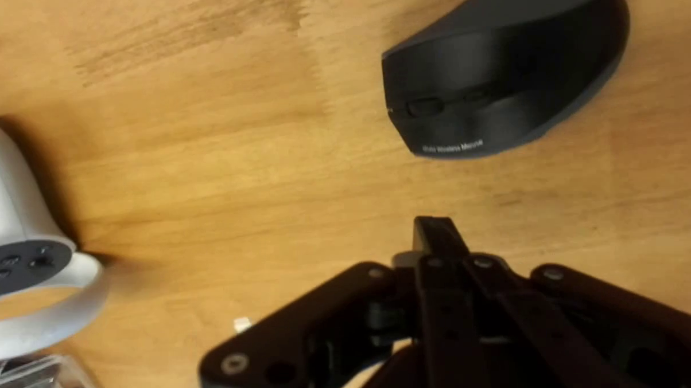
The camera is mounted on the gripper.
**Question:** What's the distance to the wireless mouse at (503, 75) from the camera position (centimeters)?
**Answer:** 16.9

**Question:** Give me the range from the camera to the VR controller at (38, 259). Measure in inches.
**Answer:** 11.3

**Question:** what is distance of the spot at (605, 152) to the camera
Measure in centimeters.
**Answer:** 20.9

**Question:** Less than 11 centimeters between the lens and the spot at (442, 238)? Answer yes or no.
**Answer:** no

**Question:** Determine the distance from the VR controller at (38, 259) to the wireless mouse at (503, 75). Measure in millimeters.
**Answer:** 307

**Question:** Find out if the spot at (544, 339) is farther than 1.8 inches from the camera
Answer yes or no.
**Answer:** yes

